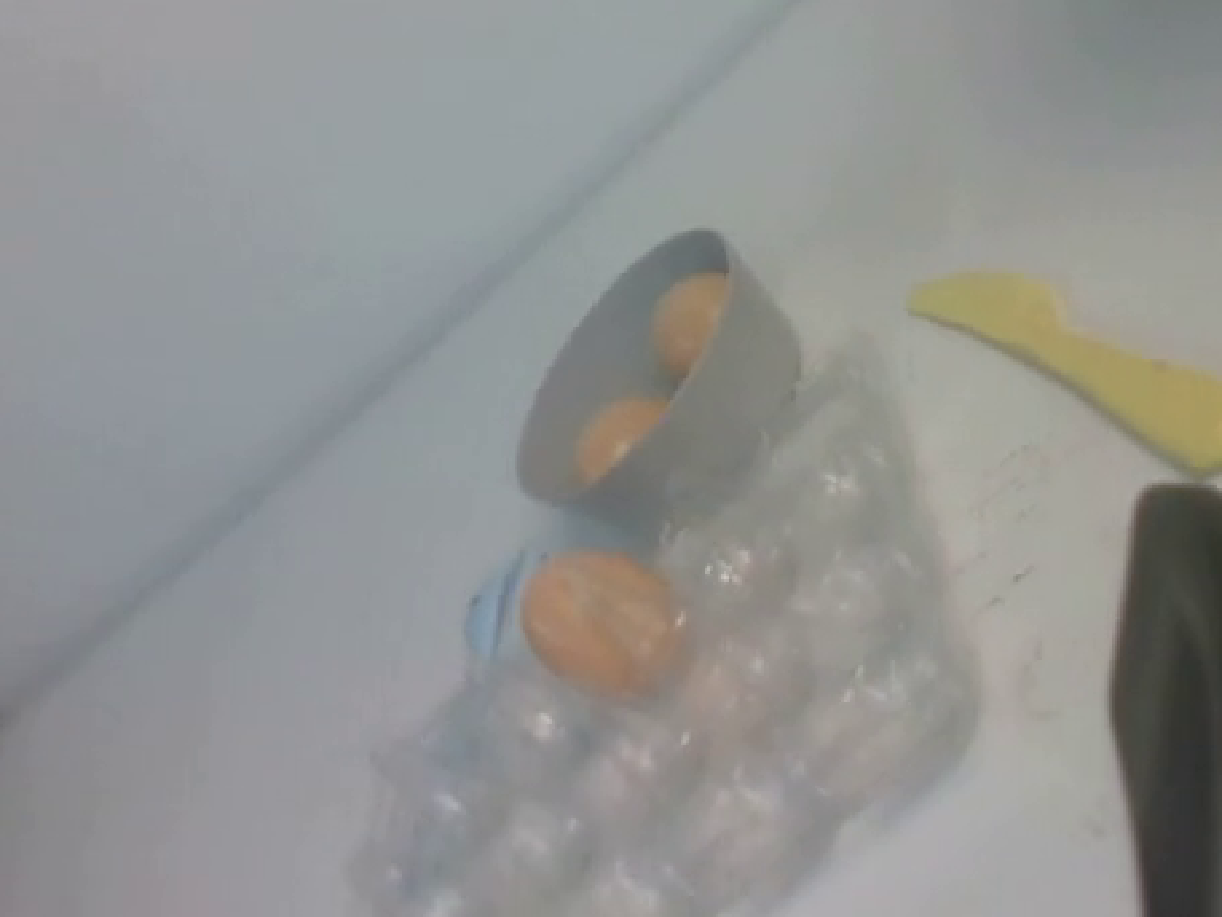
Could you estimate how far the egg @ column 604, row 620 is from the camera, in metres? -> Around 0.530 m
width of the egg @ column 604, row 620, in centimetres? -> Around 5.4 cm
